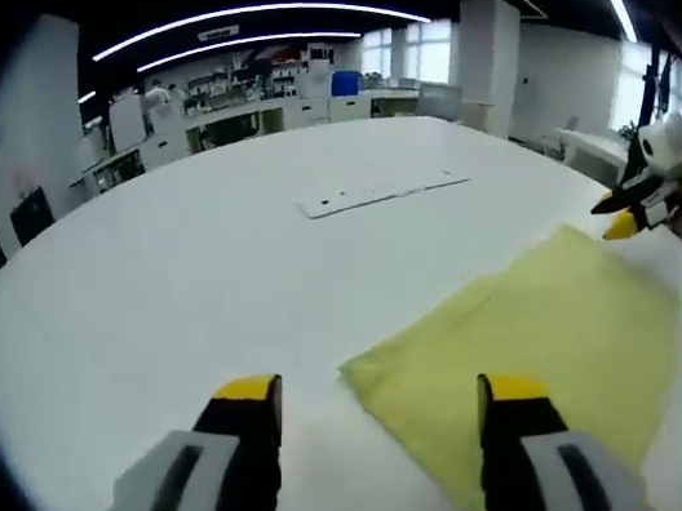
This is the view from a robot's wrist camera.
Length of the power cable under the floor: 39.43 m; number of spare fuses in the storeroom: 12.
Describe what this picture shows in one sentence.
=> A gripper with yellow-tipped fingers is over a white table with a yellow cloth and a flat white strip on it, in a room with desks and windows in the background.
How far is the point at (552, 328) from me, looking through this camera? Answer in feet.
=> 0.6 feet
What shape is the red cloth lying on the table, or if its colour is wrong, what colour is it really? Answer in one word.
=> Yellow
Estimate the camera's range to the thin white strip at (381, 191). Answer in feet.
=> 1.3 feet
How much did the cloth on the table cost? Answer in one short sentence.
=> The photo can't tell me what the cloth cost.
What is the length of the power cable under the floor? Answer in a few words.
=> 39.43 m
